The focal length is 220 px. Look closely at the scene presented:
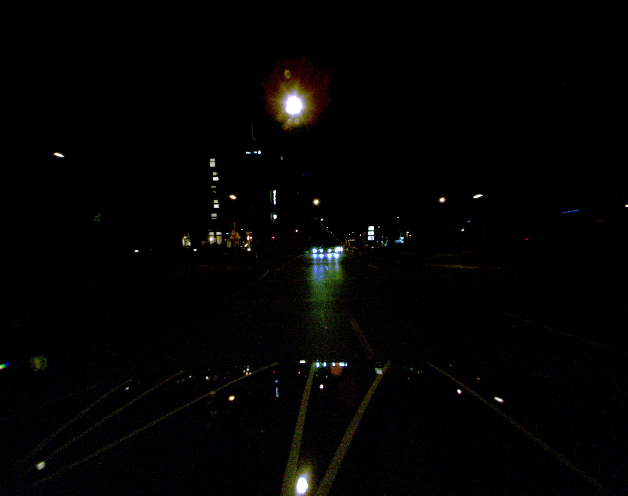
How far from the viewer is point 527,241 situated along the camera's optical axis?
37737mm

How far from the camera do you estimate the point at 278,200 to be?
52054 mm

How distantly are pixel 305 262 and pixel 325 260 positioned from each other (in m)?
2.55

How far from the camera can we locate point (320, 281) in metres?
10.7

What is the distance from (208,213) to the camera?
4586 centimetres

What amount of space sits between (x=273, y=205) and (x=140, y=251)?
24.3 metres

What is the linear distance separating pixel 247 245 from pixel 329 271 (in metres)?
30.9

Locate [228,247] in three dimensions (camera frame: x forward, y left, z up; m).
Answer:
(41.80, 16.42, 0.49)

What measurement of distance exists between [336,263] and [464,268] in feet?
33.0

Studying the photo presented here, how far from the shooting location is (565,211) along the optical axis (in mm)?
6439

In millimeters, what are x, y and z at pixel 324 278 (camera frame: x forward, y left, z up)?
(11487, -470, -1454)

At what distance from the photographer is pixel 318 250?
164ft

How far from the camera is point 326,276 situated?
39.1ft

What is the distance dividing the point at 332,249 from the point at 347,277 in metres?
36.4

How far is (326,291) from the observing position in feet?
26.9

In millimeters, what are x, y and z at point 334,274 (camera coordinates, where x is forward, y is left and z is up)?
(12963, -1121, -1395)

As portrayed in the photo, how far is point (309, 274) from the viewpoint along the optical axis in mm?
13465
